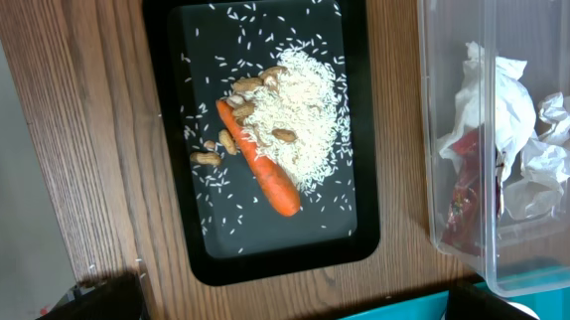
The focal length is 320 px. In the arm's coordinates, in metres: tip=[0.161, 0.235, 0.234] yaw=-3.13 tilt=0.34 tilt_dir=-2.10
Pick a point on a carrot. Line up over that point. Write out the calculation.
Carrot: pixel (279, 190)
Spot straight below the gripper: (251, 175)
Error right in the image ≈ 0.025 m
Error up in the image ≈ -0.012 m
Image right, in the arm's axes = (cos(yaw), sin(yaw)) = (cos(-3.13), sin(-3.13)) = (-1.000, -0.012)
Image up, in the arm's axes = (-sin(yaw), cos(yaw)) = (0.012, -1.000)
Move = error right * image right + error up * image up = 0.025 * (-1.000, -0.012) + (-0.012) * (0.012, -1.000) = (-0.025, 0.012) m
Target = tip + move = (0.161, 0.235) + (-0.025, 0.012) = (0.136, 0.247) m
Length of the move = sqrt((-0.025)^2 + 0.012^2) = 0.028 m
Lined up before the move (within 0.02 m)? 0.028 >= 0.02, so no
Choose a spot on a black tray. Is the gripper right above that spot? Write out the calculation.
Black tray: pixel (277, 244)
Spot straight below the gripper: (251, 175)
Error right in the image ≈ 0.026 m
Error up in the image ≈ -0.076 m
Image right, in the arm's axes = (cos(yaw), sin(yaw)) = (cos(-3.13), sin(-3.13)) = (-1.000, -0.012)
Image up, in the arm's axes = (-sin(yaw), cos(yaw)) = (0.012, -1.000)
Move = error right * image right + error up * image up = 0.026 * (-1.000, -0.012) + (-0.076) * (0.012, -1.000) = (-0.027, 0.076) m
Target = tip + move = (0.161, 0.235) + (-0.027, 0.076) = (0.134, 0.311) m
Length of the move = sqrt((-0.027)^2 + 0.076^2) = 0.081 m
Lined up (within 0.02 m)? 0.081 >= 0.02, so no
